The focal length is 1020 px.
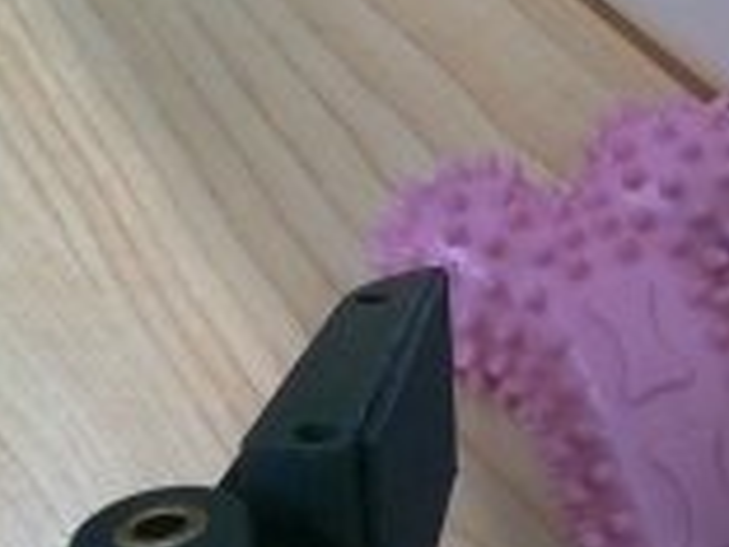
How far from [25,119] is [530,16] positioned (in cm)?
8.9

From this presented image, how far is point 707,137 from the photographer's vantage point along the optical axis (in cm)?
12.8

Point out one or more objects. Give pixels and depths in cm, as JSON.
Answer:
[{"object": "spiky pink rubber bone", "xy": [707, 507], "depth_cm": 8.9}]

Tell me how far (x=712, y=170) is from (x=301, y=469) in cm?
7.5

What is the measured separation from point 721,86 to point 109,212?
10.1cm

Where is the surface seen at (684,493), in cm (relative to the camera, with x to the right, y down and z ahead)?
(3.0, 2.1, 9.0)

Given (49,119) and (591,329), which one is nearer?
(591,329)

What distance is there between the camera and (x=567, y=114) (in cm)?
16.9

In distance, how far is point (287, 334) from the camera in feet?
0.526

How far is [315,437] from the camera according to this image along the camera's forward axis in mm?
78

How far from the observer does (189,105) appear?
18.8cm

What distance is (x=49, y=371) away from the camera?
0.546 ft

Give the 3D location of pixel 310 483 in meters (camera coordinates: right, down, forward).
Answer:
(-0.003, 0.015, 0.075)

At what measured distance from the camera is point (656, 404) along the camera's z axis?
0.316 feet

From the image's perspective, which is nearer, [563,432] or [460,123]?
[563,432]

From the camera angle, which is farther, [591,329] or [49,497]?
[49,497]

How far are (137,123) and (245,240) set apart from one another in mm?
33

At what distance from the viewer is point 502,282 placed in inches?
4.50
